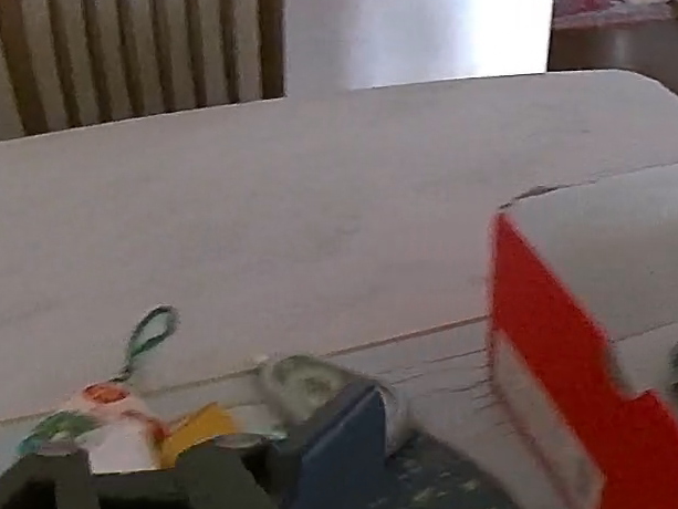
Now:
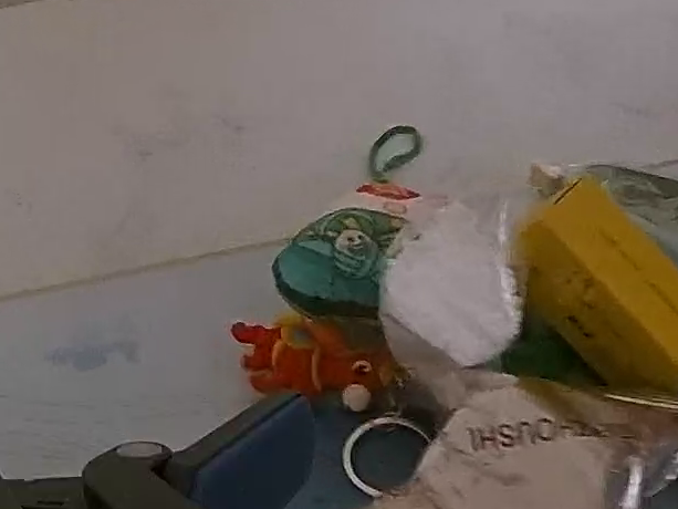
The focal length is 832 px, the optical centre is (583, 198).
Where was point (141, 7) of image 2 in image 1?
out of view
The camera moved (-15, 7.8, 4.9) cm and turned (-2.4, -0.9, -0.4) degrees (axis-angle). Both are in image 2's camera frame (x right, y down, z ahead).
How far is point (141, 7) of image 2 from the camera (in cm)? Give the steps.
In image 1: out of view, so can't triangulate
Estimated depth ≈ 47.6 cm
